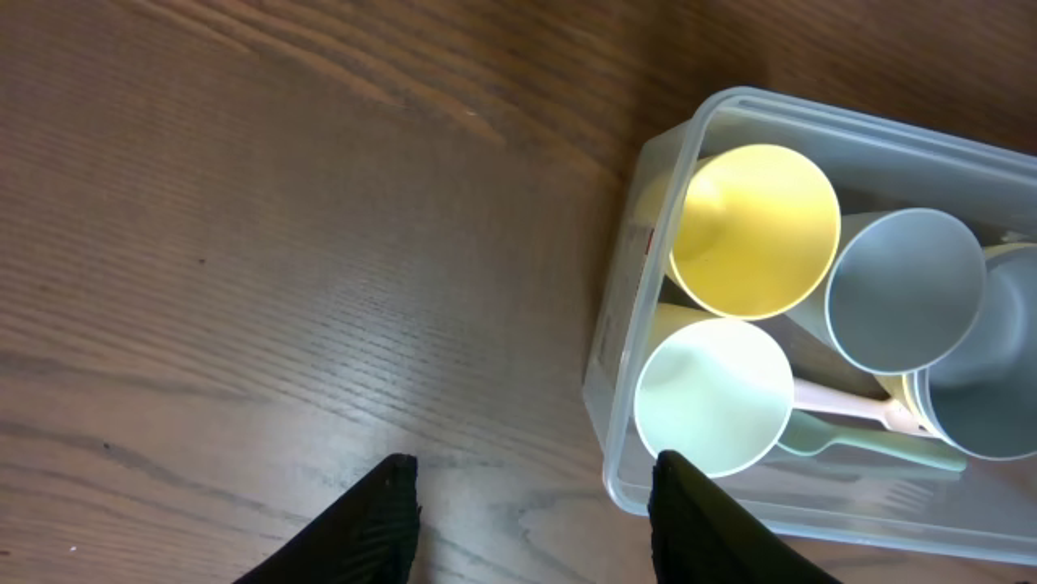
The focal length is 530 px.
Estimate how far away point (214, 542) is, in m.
0.32
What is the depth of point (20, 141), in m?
0.26
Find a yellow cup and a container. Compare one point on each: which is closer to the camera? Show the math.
Yellow cup: at (757, 234), depth ≈ 27.4 cm
Container: at (945, 503), depth ≈ 37.3 cm
Compare the depths: 27.4 < 37.3
Closer to the camera: yellow cup
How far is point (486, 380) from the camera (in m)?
0.32
